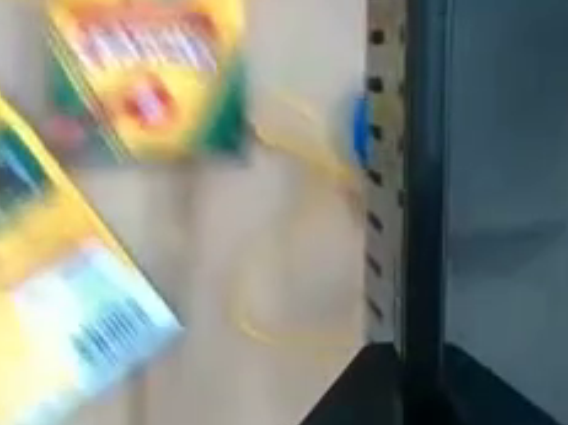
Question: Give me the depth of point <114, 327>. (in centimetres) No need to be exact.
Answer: 29 cm

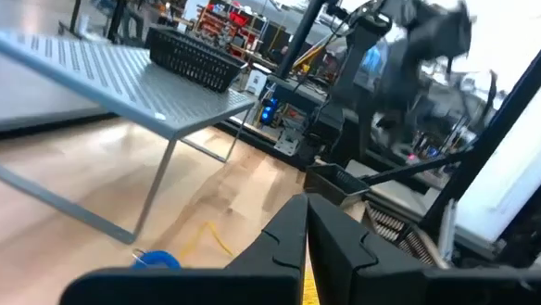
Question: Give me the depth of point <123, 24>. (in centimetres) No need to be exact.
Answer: 356 cm

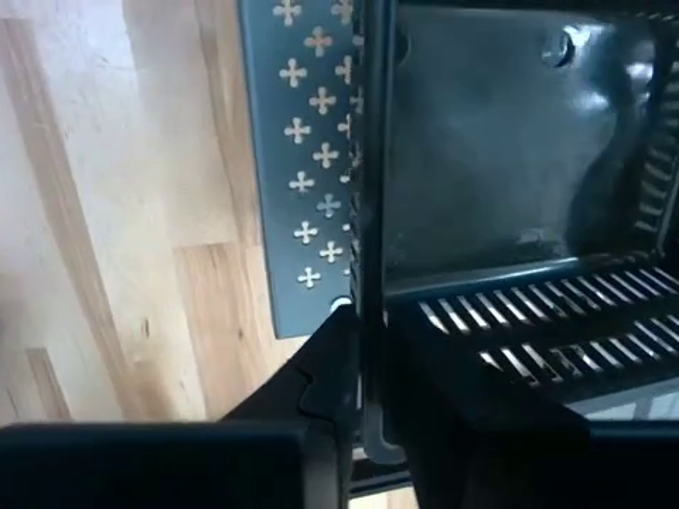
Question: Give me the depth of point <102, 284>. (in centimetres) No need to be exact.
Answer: 28 cm

